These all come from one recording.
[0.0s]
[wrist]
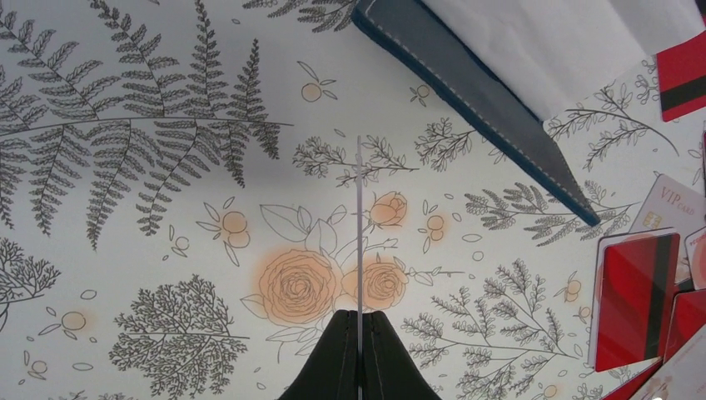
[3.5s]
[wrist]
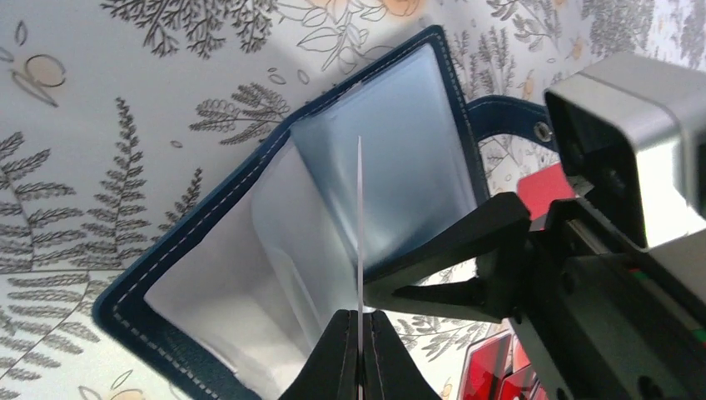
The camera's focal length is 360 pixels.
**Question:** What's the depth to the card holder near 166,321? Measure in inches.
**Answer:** 4.5in

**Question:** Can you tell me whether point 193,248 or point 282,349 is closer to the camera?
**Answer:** Point 193,248

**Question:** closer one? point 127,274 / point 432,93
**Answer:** Point 127,274

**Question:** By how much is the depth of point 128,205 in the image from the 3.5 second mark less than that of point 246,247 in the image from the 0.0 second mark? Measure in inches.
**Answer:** 2.4in

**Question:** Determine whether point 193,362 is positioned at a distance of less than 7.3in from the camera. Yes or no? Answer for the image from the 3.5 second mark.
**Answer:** Yes

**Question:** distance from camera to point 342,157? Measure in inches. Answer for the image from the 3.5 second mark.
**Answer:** 5.6in

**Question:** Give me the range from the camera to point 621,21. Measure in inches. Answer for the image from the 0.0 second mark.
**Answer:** 5.4in

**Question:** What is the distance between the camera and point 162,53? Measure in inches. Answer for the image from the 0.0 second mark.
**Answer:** 5.6in

